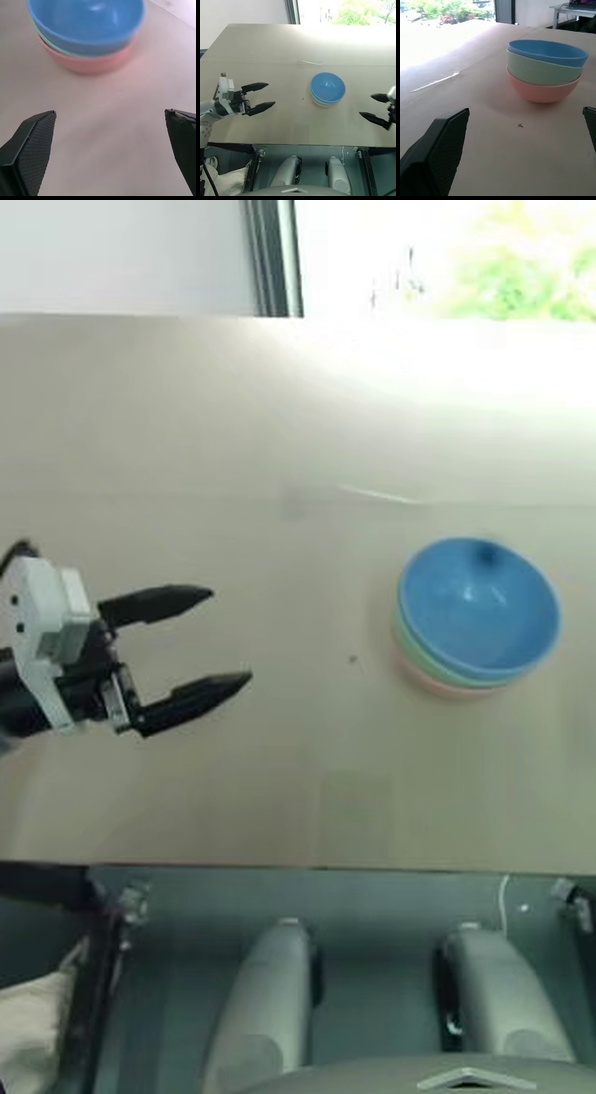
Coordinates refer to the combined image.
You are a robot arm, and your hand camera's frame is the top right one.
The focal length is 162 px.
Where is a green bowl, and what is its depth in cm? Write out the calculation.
Pixel: (542, 72)
Edges: (508, 64), (575, 79)
Apparent span = √((575 - 508)² + (79 - 64)²) = 69 px
Real span ≈ 10.6 cm
Distance = focal length × real span / apparent span = 162 × 10.6 / 69 = 24.9 cm
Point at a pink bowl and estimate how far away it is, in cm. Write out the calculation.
Pixel: (541, 90)
Edges: (511, 83), (571, 91)
Apparent span = √((571 - 511)² + (91 - 83)²) = 61 px
Real span ≈ 10.0 cm
Distance = focal length × real span / apparent span = 162 × 10.0 / 61 = 26.6 cm
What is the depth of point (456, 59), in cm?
45.5
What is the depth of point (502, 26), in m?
0.748
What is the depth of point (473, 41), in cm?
57.2
